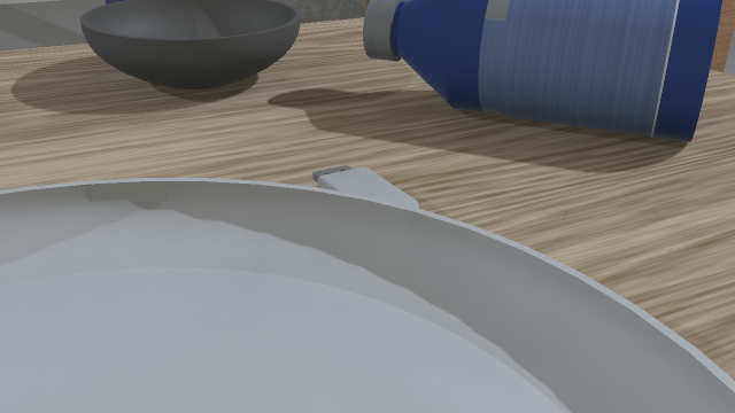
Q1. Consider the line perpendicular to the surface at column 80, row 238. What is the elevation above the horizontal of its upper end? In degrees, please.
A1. 60 degrees

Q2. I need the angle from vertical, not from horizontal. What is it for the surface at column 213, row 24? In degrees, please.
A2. 38 degrees

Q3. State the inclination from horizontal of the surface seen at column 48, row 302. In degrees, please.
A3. 0 degrees

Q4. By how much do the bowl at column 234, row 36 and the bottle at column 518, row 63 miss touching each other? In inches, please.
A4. 1.5 inches

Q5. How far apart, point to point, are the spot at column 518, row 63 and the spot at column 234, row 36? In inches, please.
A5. 5.0 inches

